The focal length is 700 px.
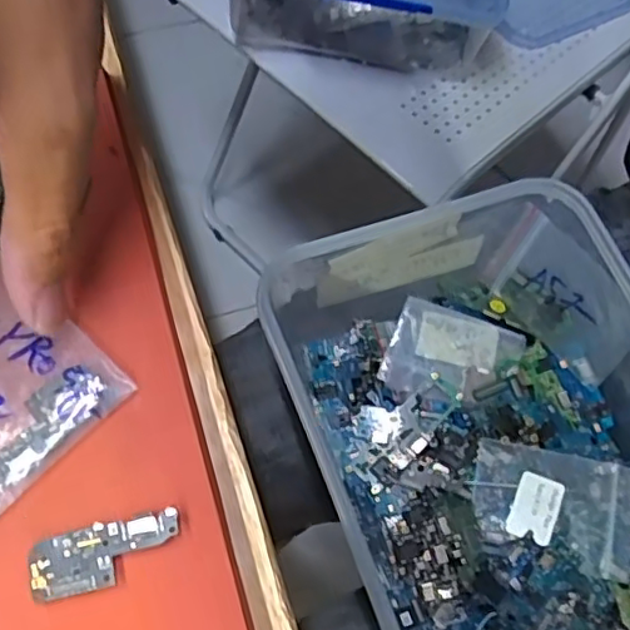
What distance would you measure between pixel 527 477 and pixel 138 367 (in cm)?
19.7

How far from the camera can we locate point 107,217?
10.00 inches

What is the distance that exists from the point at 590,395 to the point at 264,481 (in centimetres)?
17.1

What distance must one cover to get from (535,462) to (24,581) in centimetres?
23.6

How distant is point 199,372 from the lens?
0.238 m

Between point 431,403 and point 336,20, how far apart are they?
44.9 cm

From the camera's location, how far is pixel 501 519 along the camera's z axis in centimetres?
32.7

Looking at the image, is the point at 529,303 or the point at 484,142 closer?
the point at 529,303

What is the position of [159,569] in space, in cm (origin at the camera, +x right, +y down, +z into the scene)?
(-4.5, 7.4, 19.8)

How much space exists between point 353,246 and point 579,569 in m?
0.180

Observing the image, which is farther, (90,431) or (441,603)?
(441,603)

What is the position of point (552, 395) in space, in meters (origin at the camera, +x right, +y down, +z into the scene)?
(0.118, 0.040, 0.350)

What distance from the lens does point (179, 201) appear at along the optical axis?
1.147 metres

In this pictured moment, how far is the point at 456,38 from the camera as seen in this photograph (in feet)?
2.221

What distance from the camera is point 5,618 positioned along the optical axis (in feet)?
0.609

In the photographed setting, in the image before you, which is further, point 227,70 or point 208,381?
point 227,70

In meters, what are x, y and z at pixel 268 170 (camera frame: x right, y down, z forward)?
(-0.075, -0.227, 1.133)

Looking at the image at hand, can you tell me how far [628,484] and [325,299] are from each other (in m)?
0.170

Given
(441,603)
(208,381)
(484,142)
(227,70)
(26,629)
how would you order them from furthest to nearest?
(227,70)
(484,142)
(441,603)
(208,381)
(26,629)

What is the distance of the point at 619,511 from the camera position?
0.330m

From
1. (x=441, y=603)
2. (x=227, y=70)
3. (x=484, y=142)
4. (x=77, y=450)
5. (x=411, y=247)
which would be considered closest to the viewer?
(x=77, y=450)

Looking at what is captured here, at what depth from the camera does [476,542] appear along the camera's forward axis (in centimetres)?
32.4

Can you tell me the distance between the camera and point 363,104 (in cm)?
67.4
